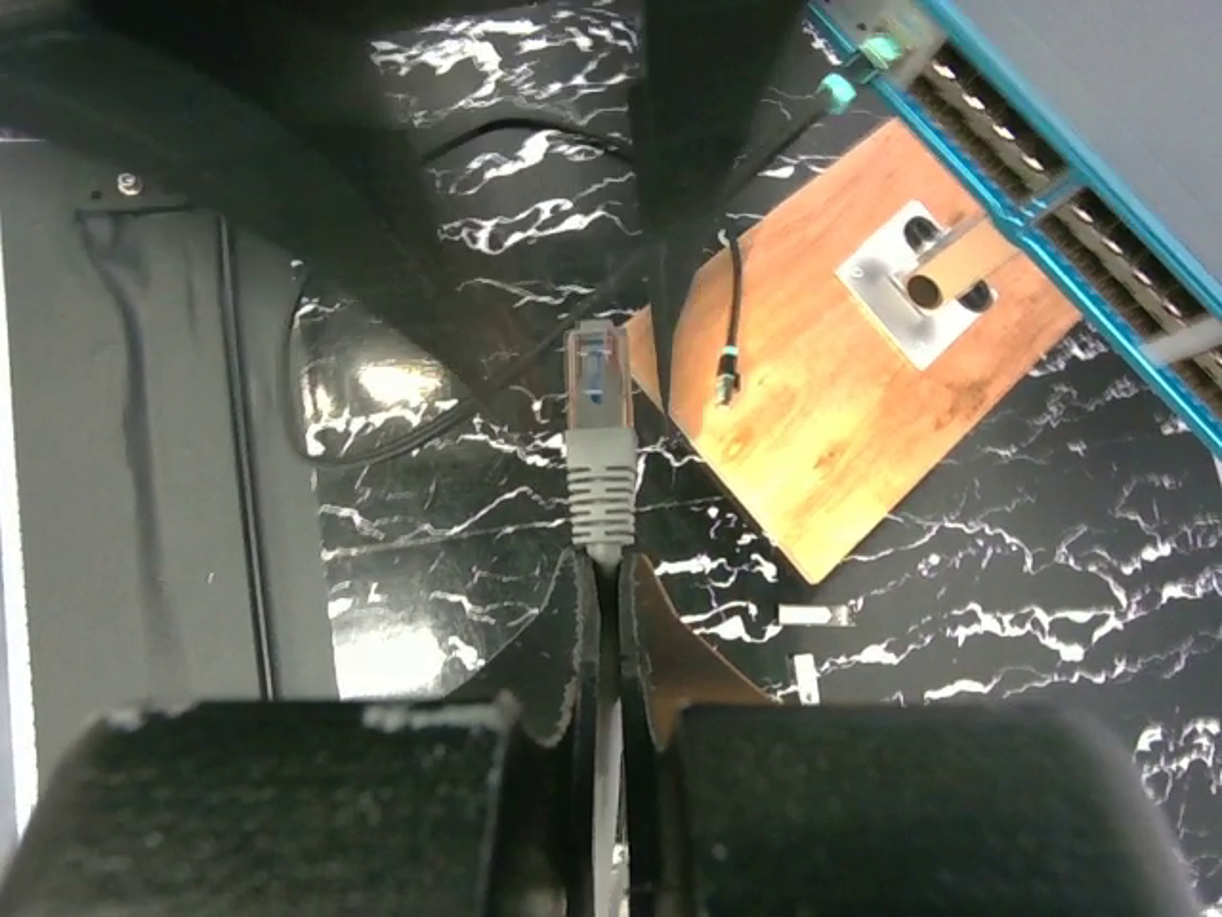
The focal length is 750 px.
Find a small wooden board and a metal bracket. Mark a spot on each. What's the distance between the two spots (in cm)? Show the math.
Small wooden board: pixel (833, 428), depth ≈ 53.5 cm
Metal bracket: pixel (923, 335), depth ≈ 56.1 cm
Difference across the image ≈ 10.4 cm
Depth difference = 56.1 − 53.5 = 2.6 cm
Total distance = √(difference across the image² + depth difference²) = √(10.4² + 2.6²) = 10.7 cm
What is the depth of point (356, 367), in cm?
48.7
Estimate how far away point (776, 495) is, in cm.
51.8
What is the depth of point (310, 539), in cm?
46.4
